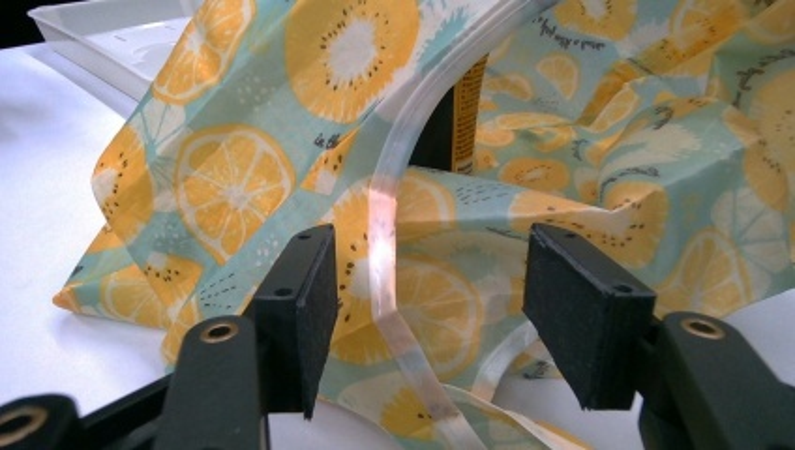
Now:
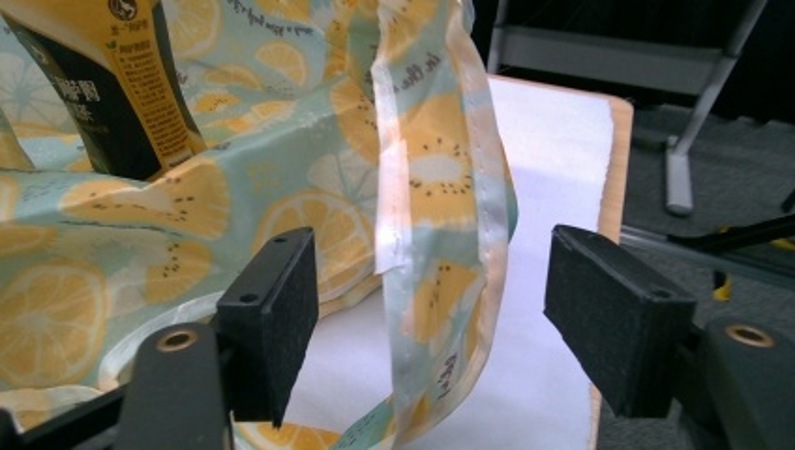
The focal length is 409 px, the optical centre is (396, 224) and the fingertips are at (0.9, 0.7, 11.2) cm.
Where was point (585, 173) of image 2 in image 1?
out of view
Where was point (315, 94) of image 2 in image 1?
[709, 123]
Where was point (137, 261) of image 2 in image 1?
[500, 270]
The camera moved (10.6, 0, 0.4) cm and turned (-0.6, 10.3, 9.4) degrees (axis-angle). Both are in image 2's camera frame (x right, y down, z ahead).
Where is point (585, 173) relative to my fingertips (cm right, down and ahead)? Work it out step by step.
Match in image 1: out of view, so can't triangulate
Estimated depth ≈ 28.5 cm
Right of the camera = (x - centre x) * depth / focal length = (585 - 396) * 28.5 / 409 = 13.2 cm
Down from the camera = (y - centre y) * depth / focal length = (173 - 224) * 28.5 / 409 = -3.6 cm
Offset = (right, down, depth) - fingertips = (13.2, -3.6, 28.5) - (0.9, 0.7, 11.2) = (12.3, -4.3, 17.3) cm
If I closed now, would that point be between the fingertips? no
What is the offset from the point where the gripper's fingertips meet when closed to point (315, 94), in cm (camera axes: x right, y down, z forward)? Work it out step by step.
Match in image 1: (709, 123)
Lens distortion: small
With the camera's turn undone = (709, 123) rotated by (0.6, -10.3, -9.4) degrees = (589, 90)
Shift in x = 589 - 315 = 274 px
Pixels from centre = 589 - 396 = 193 px
Depth = (focal length * move right - pixels from centre * move ahead) / shift = (409 * 10.6 - 193 * 0.4) / 274 = (4335.4 - 77.2) / 274 = 4258.2 / 274 = 15.5 cm
Right of the camera = (x - centre x) * depth / focal length = (315 - 396) * 15.5 / 409 = -3.1 cm
Down from the camera = (y - centre y) * depth / focal length = (94 - 224) * 15.5 / 409 = -4.9 cm
Offset = (right, down, depth) - fingertips = (-3.1, -4.9, 15.5) - (0.9, 0.7, 11.2) = (-4.0, -5.6, 4.3) cm
If I closed now, would that point be between the fingertips? no
